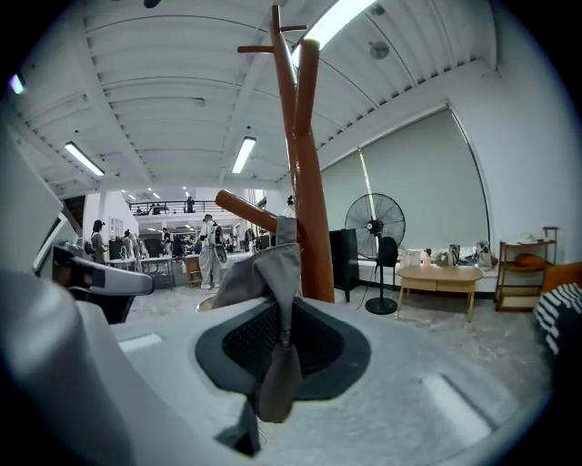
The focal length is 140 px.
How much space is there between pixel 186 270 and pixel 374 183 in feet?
14.750

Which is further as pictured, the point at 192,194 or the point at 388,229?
the point at 192,194

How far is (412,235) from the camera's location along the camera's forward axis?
5.561ft

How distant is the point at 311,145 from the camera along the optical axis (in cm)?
13.5

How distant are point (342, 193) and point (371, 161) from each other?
2.814 ft

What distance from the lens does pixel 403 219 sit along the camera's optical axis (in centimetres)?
118.9

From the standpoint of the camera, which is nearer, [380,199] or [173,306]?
[380,199]

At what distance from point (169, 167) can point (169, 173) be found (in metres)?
0.268

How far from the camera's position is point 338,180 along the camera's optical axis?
109.90 inches

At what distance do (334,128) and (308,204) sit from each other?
2875mm

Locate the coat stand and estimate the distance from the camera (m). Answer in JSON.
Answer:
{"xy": [310, 182], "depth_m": 0.132}

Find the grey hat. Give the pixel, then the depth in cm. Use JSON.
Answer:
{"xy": [272, 272], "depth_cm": 10.3}

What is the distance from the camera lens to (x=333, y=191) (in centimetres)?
293.6

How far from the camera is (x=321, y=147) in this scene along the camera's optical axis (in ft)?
9.043

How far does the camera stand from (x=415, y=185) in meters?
1.583

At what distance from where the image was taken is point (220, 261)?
2793mm

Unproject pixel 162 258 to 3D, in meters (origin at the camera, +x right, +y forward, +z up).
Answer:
(-3.174, 2.687, -0.672)

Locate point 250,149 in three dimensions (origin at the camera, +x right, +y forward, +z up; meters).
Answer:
(-0.656, 2.081, 1.373)

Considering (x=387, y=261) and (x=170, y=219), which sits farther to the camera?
(x=170, y=219)
